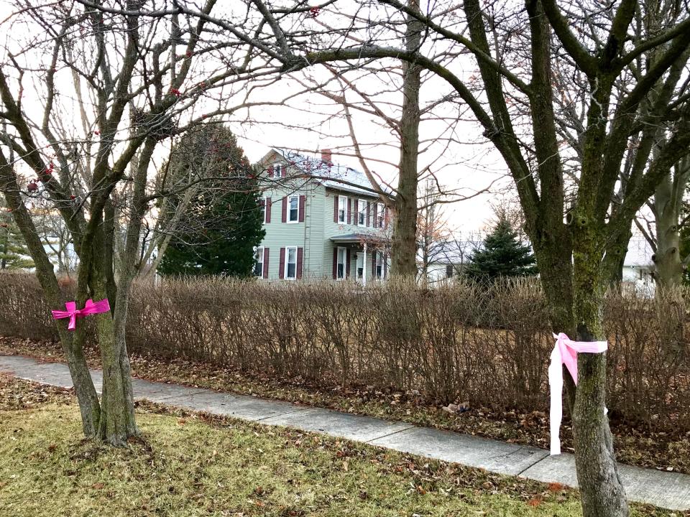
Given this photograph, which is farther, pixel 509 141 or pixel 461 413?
pixel 461 413

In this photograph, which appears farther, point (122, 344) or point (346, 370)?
point (346, 370)

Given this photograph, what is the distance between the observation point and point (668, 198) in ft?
42.4

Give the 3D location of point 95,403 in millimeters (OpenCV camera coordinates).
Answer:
(-2258, 1313, 5152)

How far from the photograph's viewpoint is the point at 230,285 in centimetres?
956

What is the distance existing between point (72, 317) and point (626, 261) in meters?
44.7

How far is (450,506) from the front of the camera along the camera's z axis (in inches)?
162

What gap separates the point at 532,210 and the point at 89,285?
3.87 meters

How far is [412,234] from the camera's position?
41.2 feet

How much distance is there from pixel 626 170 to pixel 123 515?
44.2ft

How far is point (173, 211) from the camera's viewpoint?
14961 millimetres

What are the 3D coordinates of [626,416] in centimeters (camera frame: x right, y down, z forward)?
(287, 162, 579)

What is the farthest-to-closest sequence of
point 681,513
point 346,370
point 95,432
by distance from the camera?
point 346,370 > point 95,432 > point 681,513

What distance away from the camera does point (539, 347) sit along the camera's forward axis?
6305mm

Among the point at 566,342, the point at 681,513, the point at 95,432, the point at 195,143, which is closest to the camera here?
the point at 566,342

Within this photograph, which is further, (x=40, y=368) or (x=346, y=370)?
(x=40, y=368)

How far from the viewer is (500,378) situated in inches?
260

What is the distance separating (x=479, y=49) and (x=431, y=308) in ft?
12.3

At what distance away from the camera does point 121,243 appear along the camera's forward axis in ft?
46.1

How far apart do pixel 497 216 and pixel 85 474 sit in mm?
32470

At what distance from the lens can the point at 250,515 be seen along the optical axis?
3955mm

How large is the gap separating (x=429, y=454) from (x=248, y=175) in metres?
3.29

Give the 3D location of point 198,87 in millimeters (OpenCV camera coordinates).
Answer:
(-1050, -1225, 4078)
